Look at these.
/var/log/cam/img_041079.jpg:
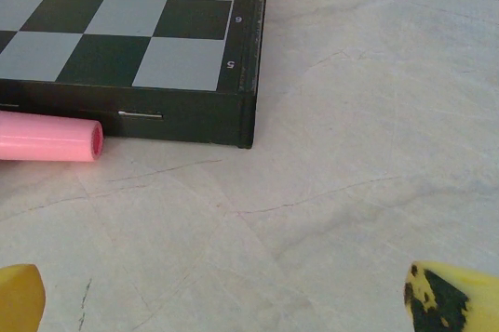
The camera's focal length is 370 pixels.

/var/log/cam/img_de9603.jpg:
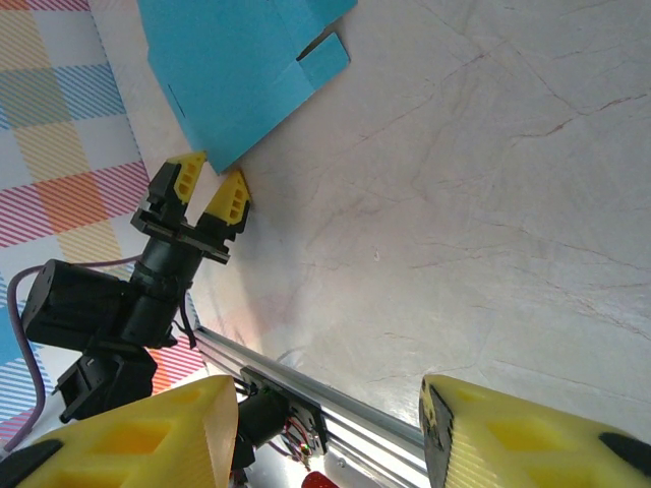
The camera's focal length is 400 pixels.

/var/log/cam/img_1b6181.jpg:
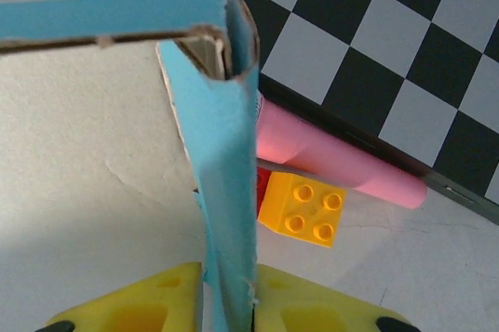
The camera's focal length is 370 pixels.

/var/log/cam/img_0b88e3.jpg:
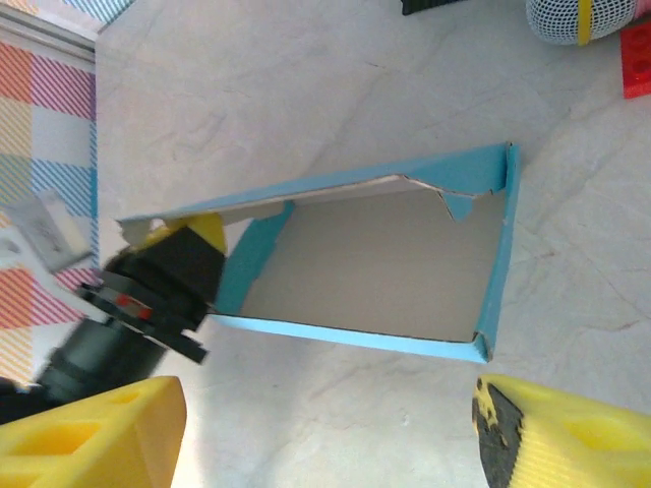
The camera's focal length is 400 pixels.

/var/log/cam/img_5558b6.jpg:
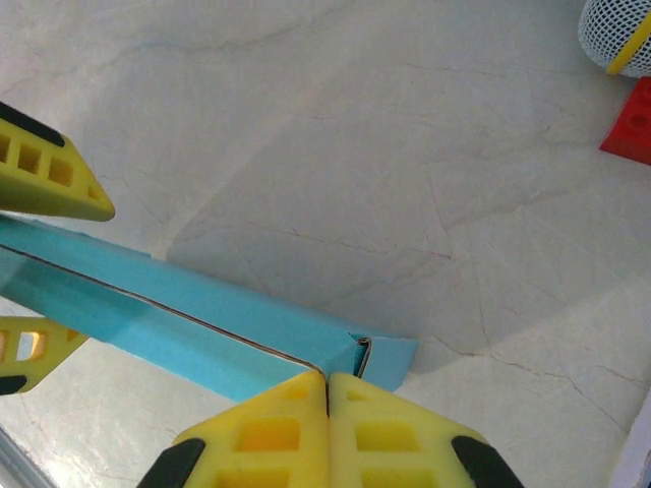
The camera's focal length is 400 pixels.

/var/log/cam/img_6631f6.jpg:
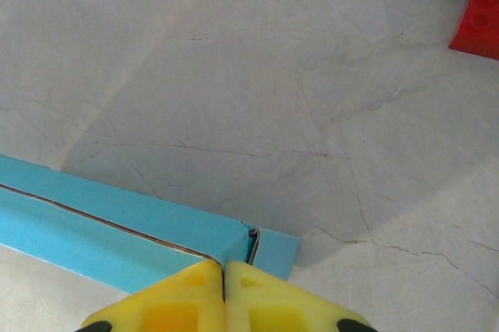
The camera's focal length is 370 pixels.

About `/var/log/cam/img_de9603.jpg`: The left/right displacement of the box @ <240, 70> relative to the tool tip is 7 cm left.
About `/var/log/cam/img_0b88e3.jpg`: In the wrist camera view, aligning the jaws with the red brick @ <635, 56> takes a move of 16 cm right and 7 cm up.
